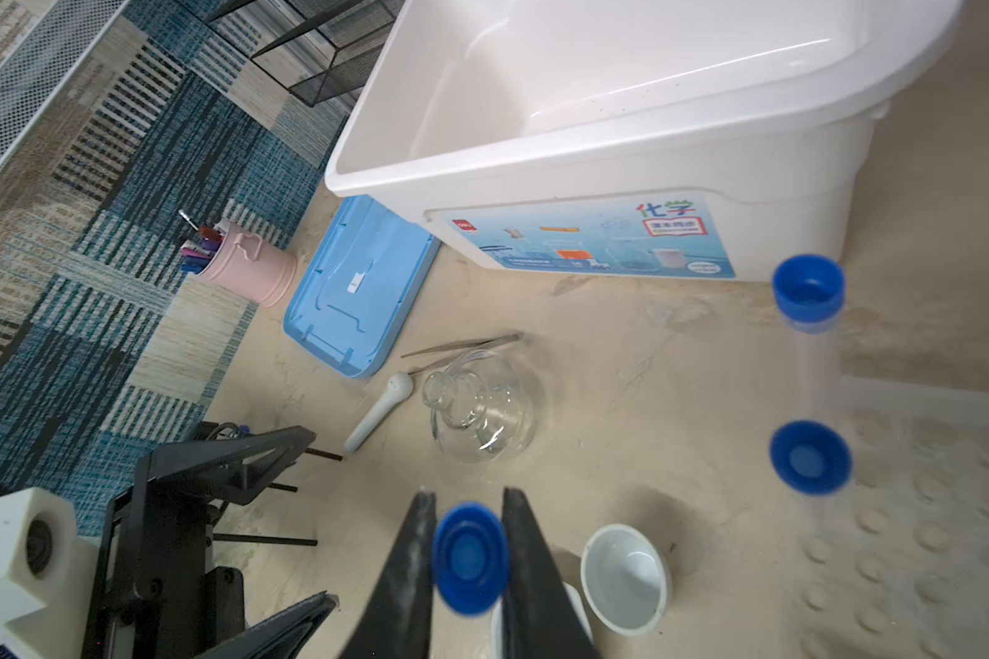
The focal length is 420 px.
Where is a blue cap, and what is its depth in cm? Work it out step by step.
Pixel: (469, 554)
Endpoints: (470, 502), (470, 615)
Span in pixels = 615 - 502 = 113 px
Real span ≈ 2.1 cm
Distance from the camera = focal length * real span / span in pixels = 420 * 2.1 / 113 = 7.8 cm
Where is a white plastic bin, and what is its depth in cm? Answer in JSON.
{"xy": [634, 81], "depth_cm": 38.9}
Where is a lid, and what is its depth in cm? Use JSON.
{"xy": [809, 279], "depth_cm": 11.5}
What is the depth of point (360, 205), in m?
0.639
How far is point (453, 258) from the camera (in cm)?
46.2
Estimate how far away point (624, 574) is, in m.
0.236
